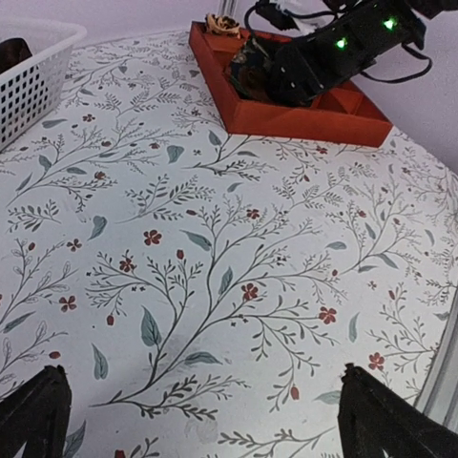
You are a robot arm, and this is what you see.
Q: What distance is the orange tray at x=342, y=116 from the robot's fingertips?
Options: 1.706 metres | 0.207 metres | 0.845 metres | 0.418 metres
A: 0.418 metres
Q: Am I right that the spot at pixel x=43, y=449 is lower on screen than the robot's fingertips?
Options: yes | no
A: yes
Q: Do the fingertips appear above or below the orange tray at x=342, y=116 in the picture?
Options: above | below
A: below
